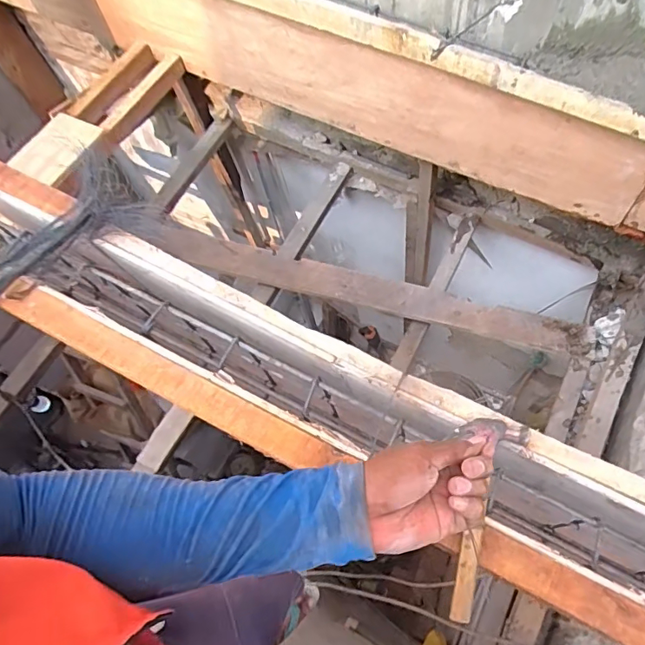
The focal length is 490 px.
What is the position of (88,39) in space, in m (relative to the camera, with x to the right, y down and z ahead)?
(-0.821, -1.030, 2.039)

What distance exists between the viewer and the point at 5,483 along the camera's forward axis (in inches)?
14.62

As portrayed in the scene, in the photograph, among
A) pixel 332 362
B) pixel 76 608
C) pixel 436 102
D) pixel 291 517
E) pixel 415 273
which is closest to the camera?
pixel 76 608

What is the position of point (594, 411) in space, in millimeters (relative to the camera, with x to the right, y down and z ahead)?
(747, 245, 1220)

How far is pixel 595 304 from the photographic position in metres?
1.460

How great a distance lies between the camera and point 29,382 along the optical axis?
1.622m

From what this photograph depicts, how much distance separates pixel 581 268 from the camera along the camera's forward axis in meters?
1.780

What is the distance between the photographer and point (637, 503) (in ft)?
2.059

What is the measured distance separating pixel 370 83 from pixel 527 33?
39.8 cm

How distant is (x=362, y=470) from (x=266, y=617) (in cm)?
46.5

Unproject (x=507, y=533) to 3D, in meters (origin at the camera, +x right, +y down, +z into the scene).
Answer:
(0.267, 0.303, 0.649)

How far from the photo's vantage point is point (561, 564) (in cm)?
61.8

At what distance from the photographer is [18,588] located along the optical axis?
26.7cm

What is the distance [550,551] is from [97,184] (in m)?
0.969

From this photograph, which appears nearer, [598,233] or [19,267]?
[19,267]

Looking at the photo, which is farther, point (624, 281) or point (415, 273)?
point (415, 273)

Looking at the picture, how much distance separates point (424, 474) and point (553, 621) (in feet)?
3.271

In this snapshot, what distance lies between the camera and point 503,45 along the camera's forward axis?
1.184 metres

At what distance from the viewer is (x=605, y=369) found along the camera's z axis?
1301 millimetres

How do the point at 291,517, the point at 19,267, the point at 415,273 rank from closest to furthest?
the point at 291,517, the point at 19,267, the point at 415,273

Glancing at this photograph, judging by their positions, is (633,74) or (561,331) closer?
(633,74)

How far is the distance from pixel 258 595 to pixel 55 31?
2.239 m

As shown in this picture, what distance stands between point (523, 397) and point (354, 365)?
88.70 inches
